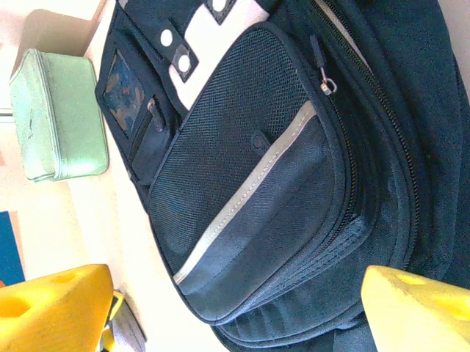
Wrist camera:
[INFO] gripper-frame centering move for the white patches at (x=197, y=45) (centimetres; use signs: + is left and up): 3.4, 6.2
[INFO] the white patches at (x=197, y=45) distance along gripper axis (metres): 0.195
